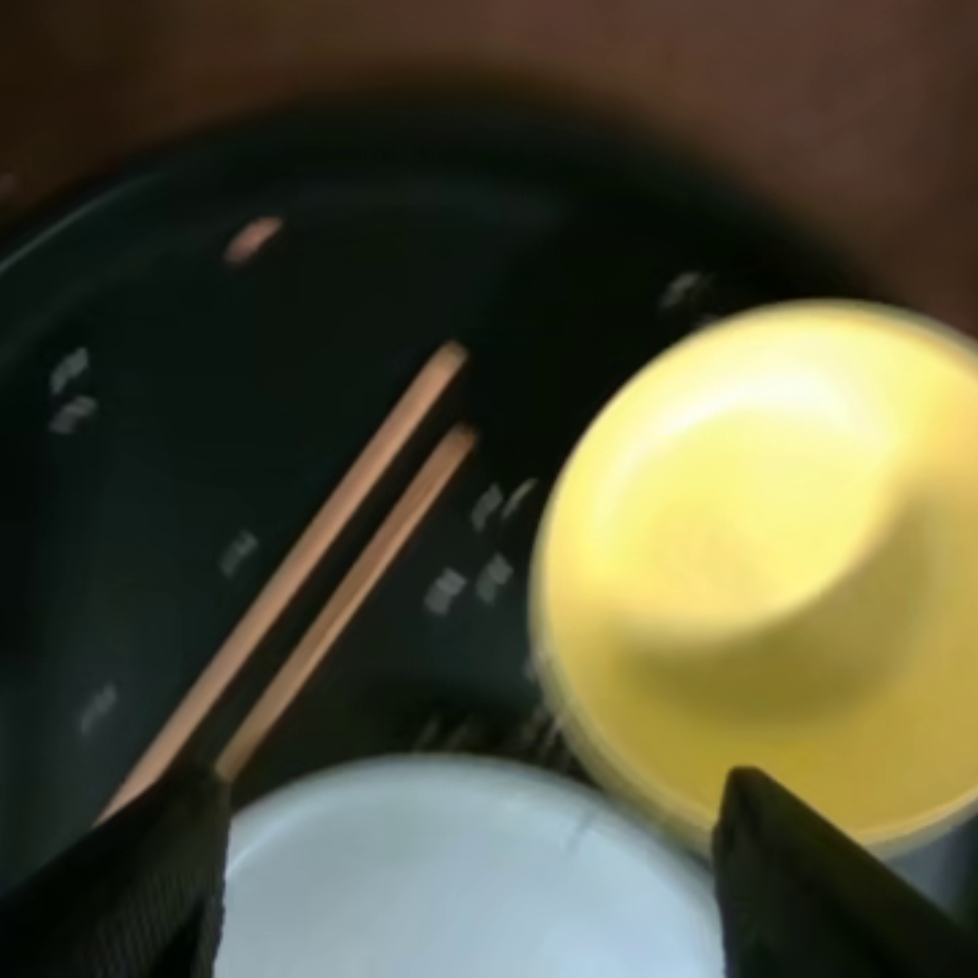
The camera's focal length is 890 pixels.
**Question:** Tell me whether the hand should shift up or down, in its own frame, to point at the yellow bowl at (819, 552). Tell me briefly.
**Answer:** Move down.

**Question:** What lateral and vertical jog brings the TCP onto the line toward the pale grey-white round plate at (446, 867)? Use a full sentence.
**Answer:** Lining up the fingers on the pale grey-white round plate means moving them 6mm left and 128mm down.

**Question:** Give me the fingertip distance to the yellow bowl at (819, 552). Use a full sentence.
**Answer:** Measured at the fingertips, my distance to the yellow bowl is 160mm.

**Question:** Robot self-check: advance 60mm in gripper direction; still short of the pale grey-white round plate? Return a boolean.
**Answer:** true

